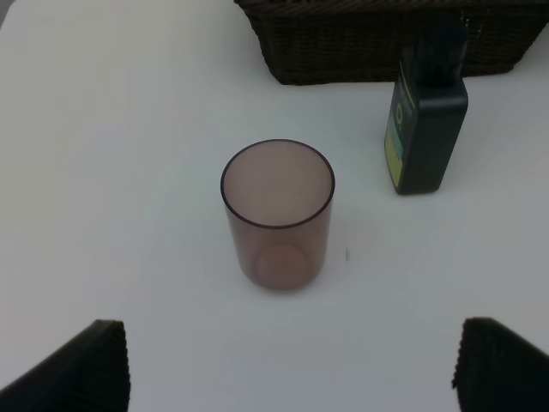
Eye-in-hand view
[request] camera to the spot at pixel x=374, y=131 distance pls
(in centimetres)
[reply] 46.4 cm
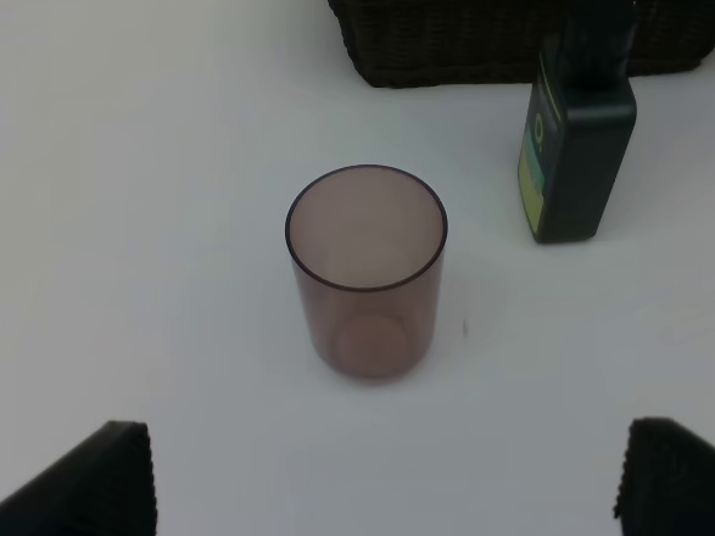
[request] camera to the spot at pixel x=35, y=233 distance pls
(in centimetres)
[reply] 43.1 cm
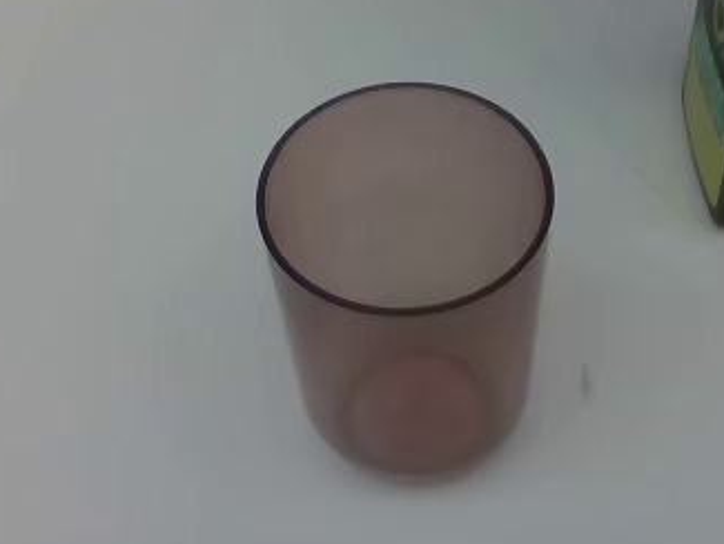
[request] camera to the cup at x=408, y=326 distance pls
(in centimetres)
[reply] 31.4 cm
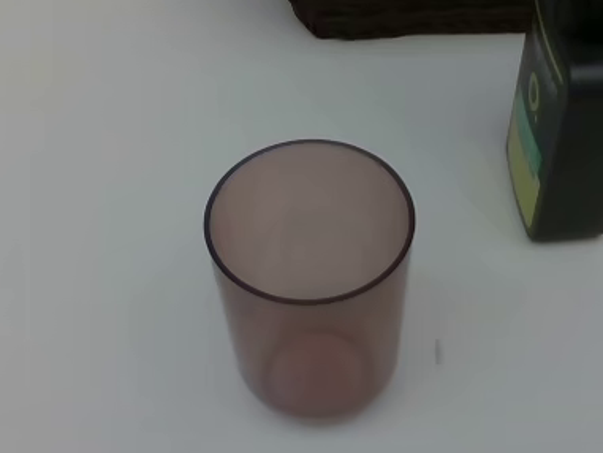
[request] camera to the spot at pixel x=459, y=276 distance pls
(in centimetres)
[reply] 43.1 cm
